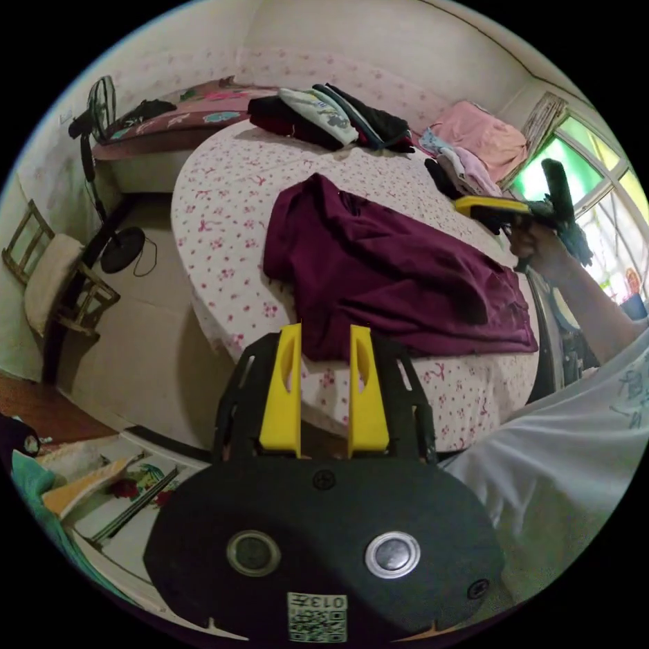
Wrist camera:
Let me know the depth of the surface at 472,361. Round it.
~12 inches
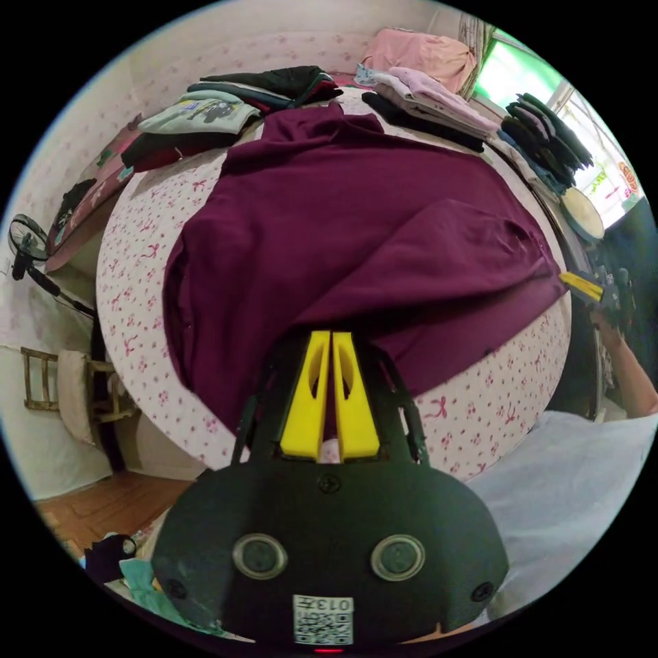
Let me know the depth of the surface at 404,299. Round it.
~8 inches
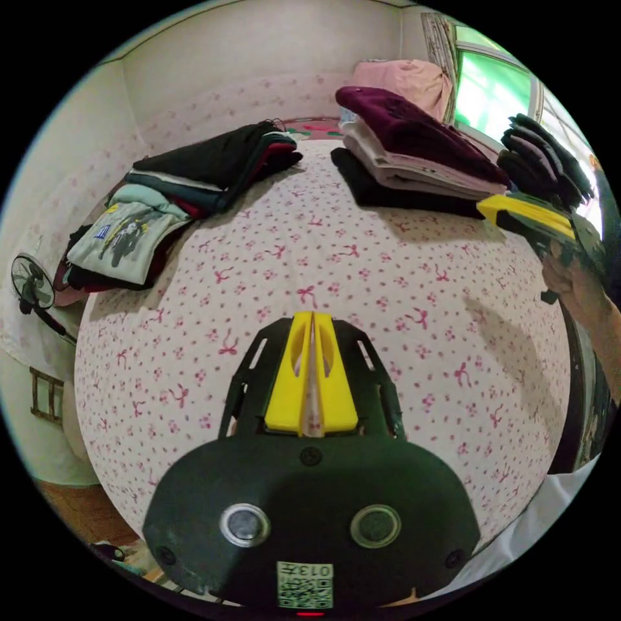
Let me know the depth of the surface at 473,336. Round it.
~8 inches
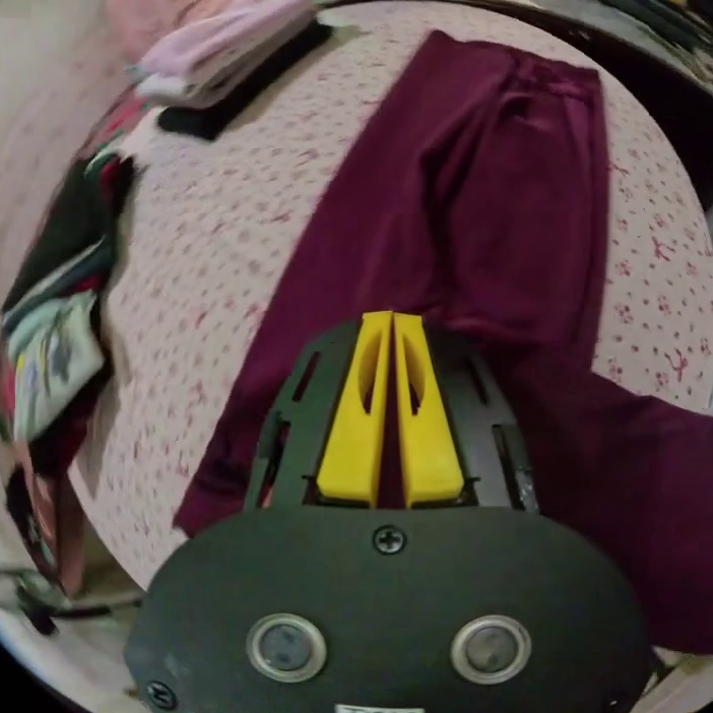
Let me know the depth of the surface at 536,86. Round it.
~8 inches
